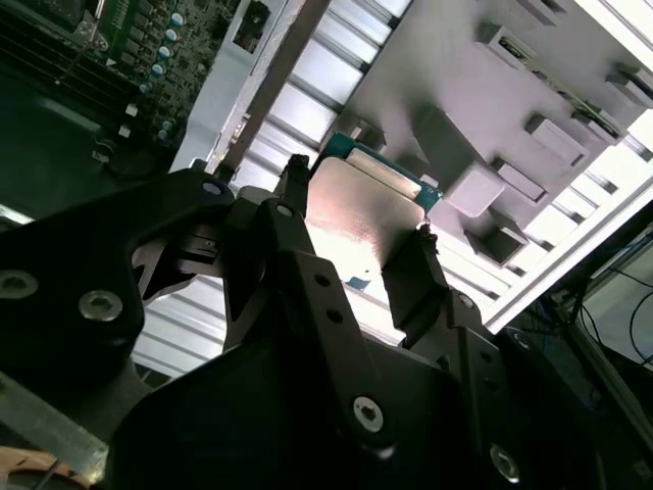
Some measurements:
Operator: How far into the scene is the surface at column 311, row 19, counting from the camera? Tell me briefly.
Robot: It's 30.3cm away.
Operator: Depth to the surface at column 264, row 207, please. Tell me briefly.
Robot: About 10.7cm from the camera.
Operator: Which has the lower depth value, the surface at column 417, row 400 or the surface at column 491, row 56? Tell me briefly.
Robot: That's the surface at column 417, row 400.
Operator: Please tell me the depth of the surface at column 631, row 259 as seen from the camera. Tell me briefly.
Robot: Estimated at 126.1cm.
Operator: From the surface at column 417, row 400, how far is the surface at column 631, row 259? Tell me briefly.
Robot: Roughly 151.7cm in a straight line.
Operator: Estimate the depth separation of the surface at column 327, row 67 relative to the surface at column 471, row 426. Tell me briefly.
Robot: 26.6cm more distance.
